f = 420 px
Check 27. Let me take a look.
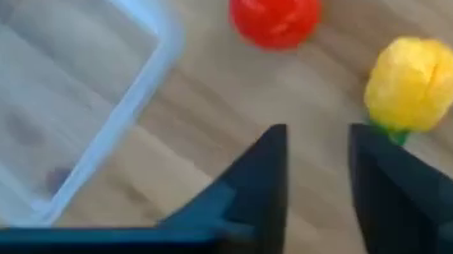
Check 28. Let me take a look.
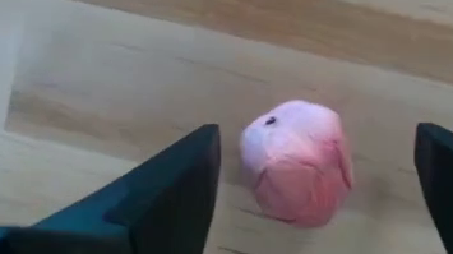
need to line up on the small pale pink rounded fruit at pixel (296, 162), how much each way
Left by 0.007 metres / down by 0.001 metres.
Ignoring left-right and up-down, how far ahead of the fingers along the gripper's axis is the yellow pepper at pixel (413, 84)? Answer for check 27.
0.110 metres.
